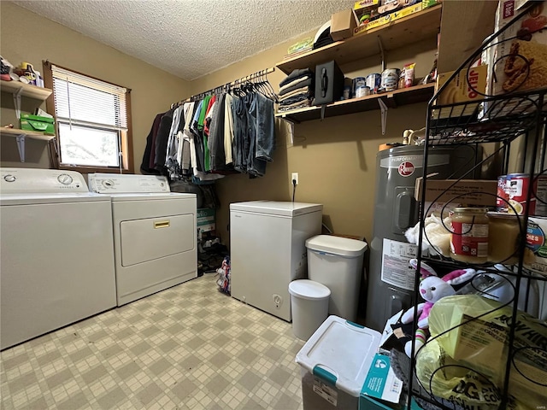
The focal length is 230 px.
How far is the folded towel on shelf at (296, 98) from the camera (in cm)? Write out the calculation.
Edge pixels: (279, 103), (310, 95)
True span ≈ 26.9 cm
Span in pixels = √((310 − 279)² + (103 − 95)²) = 32 px
Depth = focal length × true span / span in pixels = 230 × 26.9 / 32 = 193.3 cm
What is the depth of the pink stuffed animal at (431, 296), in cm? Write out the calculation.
Edge pixels: (471, 268), (407, 355)
True span ≈ 35.7 cm
Span in pixels = √((471 − 407)² + (355 − 268)²) = 108 px
Depth = focal length × true span / span in pixels = 230 × 35.7 / 108 = 76.0 cm
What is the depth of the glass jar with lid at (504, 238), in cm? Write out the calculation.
Edge pixels: (504, 213), (504, 264)
True span ≈ 11.2 cm
Span in pixels = 264 − 213 = 51 px
Depth = focal length × true span / span in pixels = 230 × 11.2 / 51 = 50.5 cm
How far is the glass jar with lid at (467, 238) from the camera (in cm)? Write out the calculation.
Edge pixels: (469, 207), (469, 262)
True span ≈ 12.2 cm
Span in pixels = 262 − 207 = 55 px
Depth = focal length × true span / span in pixels = 230 × 12.2 / 55 = 51.0 cm
